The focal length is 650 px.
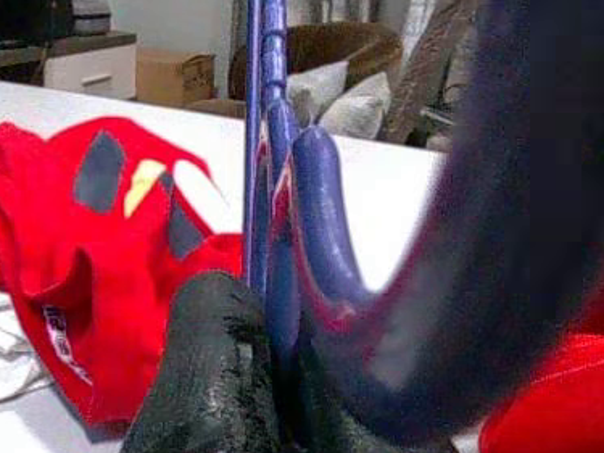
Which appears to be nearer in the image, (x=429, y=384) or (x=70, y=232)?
(x=429, y=384)

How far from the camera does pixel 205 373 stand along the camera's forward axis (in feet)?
0.21

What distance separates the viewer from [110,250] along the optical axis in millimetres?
290

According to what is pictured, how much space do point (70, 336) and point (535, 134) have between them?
288 millimetres

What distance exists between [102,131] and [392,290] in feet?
1.15

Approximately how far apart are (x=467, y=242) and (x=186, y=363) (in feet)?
0.11

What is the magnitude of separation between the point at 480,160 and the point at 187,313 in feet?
0.14

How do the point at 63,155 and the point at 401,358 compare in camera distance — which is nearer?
the point at 401,358

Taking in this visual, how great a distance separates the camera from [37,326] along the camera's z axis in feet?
0.98

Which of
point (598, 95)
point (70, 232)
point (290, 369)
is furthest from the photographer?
point (70, 232)

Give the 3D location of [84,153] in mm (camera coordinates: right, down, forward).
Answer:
(-126, -42, 367)

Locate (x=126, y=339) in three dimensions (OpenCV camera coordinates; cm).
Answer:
(-7.5, 4.9, 27.0)

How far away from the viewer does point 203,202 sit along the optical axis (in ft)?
1.30

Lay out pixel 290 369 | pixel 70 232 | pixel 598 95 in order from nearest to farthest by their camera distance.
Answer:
pixel 598 95
pixel 290 369
pixel 70 232

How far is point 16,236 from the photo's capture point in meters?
0.32

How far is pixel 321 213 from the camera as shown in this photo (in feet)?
0.22

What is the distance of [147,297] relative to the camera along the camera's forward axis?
0.28 m

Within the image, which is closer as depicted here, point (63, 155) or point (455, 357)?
point (455, 357)

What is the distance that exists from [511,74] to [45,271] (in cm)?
30.6

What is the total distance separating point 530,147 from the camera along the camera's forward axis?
0.141 feet

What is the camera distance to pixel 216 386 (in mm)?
63

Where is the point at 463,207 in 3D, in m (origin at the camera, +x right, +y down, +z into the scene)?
(0.011, -0.001, 0.046)

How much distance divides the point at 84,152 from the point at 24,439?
0.17 meters
